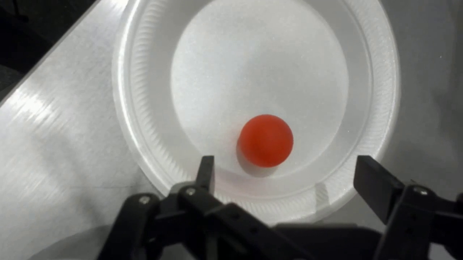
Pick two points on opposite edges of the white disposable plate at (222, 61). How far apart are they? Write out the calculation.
Physical size ≈ 21.5 cm
Opposite edges: (117, 111), (397, 111)
Size in pixels = 397 - 117 = 280 px
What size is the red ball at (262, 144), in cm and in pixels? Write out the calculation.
Physical size ≈ 3.9 cm
Opposite edges: (247, 159), (285, 122)
Size in pixels = √((285 - 247)² + (159 - 122)²) = 53 px
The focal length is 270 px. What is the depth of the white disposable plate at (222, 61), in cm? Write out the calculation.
Depth = focal length × physical size / size in pixels = 270 × 21.5 / 280 = 20.7 cm
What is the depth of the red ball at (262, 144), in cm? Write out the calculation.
Depth = focal length × physical size / size in pixels = 270 × 3.9 / 53 = 19.9 cm
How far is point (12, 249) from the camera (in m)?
0.181
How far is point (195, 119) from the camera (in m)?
0.207
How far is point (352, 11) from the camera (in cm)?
21.3
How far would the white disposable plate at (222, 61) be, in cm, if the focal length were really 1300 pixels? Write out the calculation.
Depth = focal length × physical size / size in pixels = 1300 × 21.5 / 280 = 99.8 cm
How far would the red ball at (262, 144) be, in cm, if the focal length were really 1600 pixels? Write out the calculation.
Depth = focal length × physical size / size in pixels = 1600 × 3.9 / 53 = 117.7 cm
